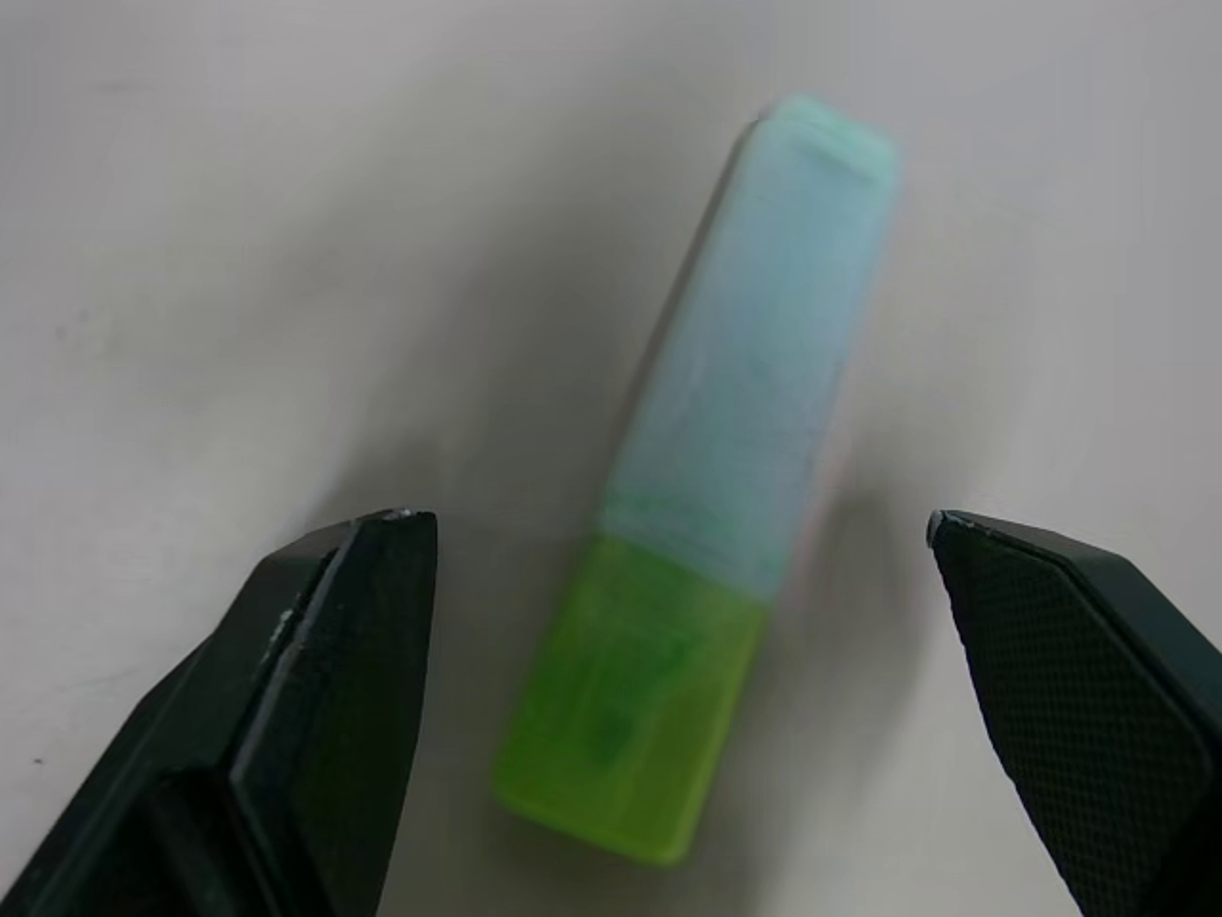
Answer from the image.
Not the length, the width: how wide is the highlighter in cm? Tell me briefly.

Maybe 2.7 cm.

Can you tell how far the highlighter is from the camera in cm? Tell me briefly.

The camera is 9.6 cm from the highlighter.

